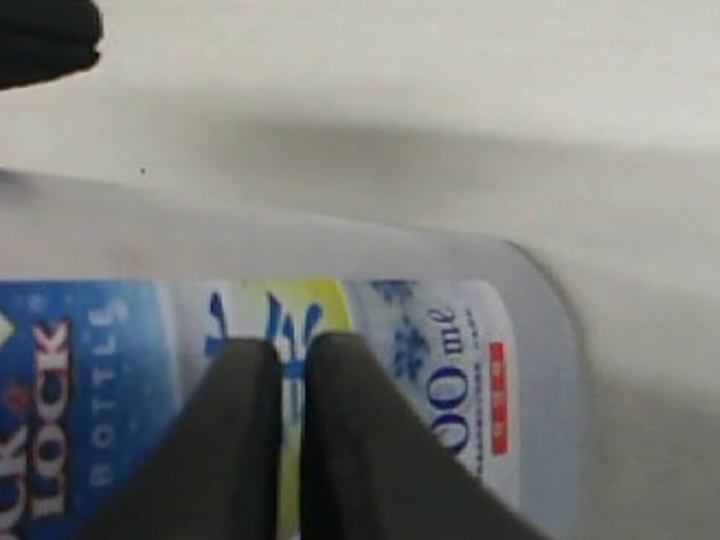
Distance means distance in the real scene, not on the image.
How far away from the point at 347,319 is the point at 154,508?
0.070 m

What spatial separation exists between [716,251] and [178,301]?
0.090 m

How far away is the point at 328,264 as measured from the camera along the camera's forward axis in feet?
0.503

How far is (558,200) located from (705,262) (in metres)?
0.028

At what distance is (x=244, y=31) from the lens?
10.07 inches

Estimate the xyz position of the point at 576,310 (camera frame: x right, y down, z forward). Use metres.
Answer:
(0.037, 0.007, 0.192)

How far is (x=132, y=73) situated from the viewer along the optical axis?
0.944ft

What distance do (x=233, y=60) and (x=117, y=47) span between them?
52 mm

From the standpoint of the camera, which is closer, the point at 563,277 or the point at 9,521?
the point at 9,521

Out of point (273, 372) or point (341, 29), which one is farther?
point (341, 29)

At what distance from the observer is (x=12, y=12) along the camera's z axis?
0.111m

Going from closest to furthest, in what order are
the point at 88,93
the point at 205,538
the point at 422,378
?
the point at 205,538 < the point at 422,378 < the point at 88,93

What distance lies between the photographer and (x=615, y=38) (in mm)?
189

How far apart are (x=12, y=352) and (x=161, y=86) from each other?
0.177 metres

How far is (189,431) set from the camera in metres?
0.093

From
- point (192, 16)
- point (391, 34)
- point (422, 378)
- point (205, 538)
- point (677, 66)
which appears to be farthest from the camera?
point (192, 16)

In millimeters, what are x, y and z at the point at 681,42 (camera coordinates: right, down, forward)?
(52, -37, 181)

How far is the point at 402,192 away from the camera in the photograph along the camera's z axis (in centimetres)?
22.0

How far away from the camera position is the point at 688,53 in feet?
0.590

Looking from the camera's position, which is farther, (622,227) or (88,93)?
(88,93)

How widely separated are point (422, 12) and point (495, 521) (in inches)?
6.05

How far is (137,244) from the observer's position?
0.132 meters

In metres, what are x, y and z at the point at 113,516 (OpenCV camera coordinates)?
(-0.018, 0.018, 0.079)
